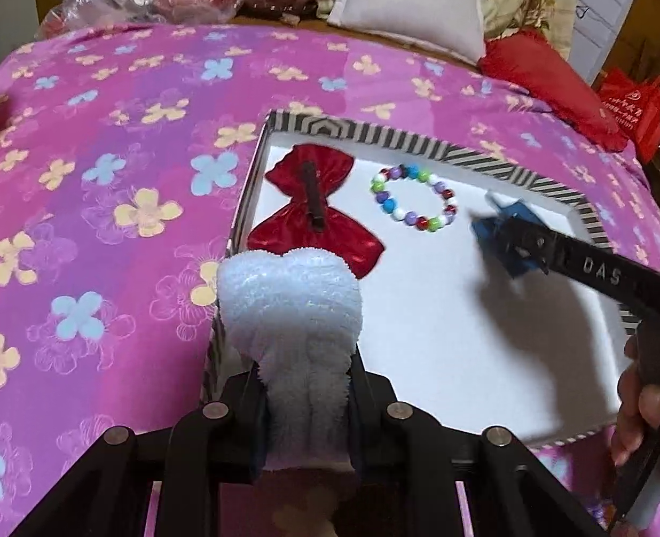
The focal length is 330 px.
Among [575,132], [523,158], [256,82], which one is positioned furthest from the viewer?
[575,132]

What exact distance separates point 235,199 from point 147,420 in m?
0.151

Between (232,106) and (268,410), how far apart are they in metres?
0.285

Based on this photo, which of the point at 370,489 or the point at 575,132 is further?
the point at 575,132

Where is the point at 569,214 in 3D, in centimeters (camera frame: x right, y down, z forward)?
(26.4, -5.7, 28.6)

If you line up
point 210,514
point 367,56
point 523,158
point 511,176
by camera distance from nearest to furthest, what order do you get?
point 210,514 < point 511,176 < point 523,158 < point 367,56

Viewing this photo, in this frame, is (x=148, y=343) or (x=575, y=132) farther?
(x=575, y=132)

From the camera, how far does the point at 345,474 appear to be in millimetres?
138

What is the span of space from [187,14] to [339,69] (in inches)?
15.27

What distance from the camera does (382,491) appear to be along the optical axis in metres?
0.116

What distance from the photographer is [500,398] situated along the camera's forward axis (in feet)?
0.569

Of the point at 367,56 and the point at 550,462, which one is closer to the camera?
the point at 550,462

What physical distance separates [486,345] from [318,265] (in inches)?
5.63

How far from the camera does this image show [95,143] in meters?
0.223

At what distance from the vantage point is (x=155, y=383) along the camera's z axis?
0.143 meters

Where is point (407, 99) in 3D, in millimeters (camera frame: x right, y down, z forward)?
(91, -193, 336)

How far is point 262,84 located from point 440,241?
0.251m

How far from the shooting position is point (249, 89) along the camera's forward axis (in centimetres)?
30.1

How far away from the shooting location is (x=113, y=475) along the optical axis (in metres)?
0.048

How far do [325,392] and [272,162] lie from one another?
188mm

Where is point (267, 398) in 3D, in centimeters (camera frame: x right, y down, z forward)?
(-1.8, 3.9, 9.1)

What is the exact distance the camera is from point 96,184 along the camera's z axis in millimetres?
200

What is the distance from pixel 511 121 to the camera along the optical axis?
40.0 centimetres
